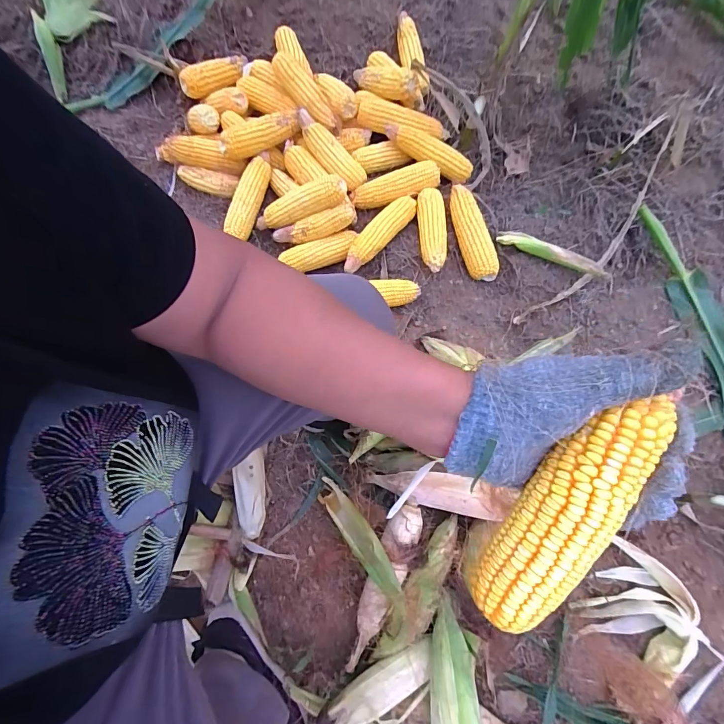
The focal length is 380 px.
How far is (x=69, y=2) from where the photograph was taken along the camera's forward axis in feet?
3.41

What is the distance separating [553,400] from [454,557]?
1.652 feet

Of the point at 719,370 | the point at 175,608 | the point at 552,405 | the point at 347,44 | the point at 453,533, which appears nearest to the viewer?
the point at 552,405

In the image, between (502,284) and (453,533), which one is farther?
(502,284)

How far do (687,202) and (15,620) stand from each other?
124.9cm

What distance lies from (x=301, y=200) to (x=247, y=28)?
0.62 m

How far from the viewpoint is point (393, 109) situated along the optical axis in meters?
0.90

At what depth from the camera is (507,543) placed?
25.1 cm

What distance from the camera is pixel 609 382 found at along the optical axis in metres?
0.22

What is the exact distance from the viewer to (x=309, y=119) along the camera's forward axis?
2.822 ft

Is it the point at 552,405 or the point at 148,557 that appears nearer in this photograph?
the point at 552,405

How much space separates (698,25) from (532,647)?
1.41m

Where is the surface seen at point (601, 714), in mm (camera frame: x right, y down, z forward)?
(376, 556, 585)

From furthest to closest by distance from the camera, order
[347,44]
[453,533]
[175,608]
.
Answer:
[347,44]
[453,533]
[175,608]

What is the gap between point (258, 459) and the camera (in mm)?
677

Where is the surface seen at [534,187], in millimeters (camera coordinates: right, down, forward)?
(391, -395, 916)

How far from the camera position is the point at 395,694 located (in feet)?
1.84

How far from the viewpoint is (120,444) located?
25.7 centimetres

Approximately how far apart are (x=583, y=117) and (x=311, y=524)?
107.4cm

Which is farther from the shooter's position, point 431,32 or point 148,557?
point 431,32

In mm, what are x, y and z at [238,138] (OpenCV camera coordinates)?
(-263, -471, 837)

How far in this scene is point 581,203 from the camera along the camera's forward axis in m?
0.86

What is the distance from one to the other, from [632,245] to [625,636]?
0.74m
